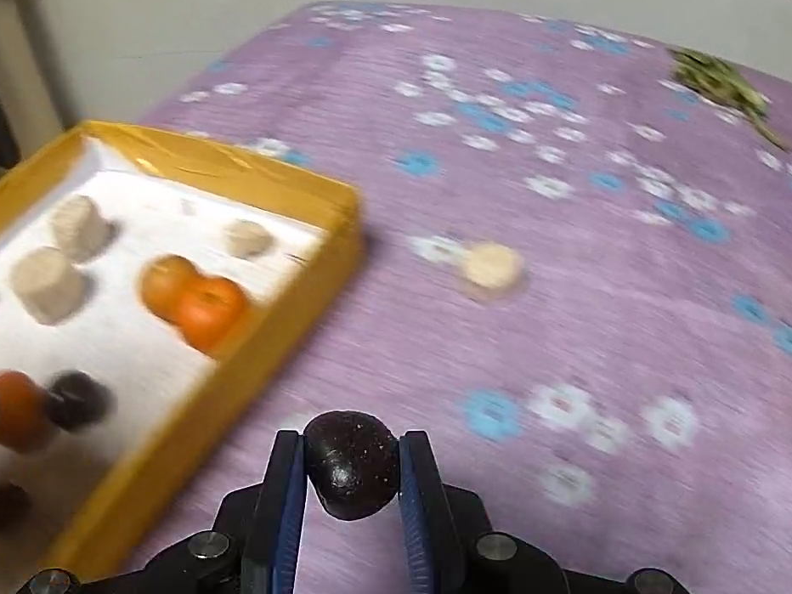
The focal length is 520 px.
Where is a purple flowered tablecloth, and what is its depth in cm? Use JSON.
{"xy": [690, 297], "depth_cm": 22.6}
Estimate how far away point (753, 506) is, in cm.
15.2
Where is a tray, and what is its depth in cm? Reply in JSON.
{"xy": [265, 340], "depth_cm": 20.5}
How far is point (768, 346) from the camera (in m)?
0.199
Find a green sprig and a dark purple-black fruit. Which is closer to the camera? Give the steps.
Green sprig: pixel (720, 82), depth ≈ 36.6 cm
Dark purple-black fruit: pixel (352, 465), depth ≈ 11.2 cm
Compare the depths: 11.2 < 36.6
Closer to the camera: dark purple-black fruit
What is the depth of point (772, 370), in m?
0.190
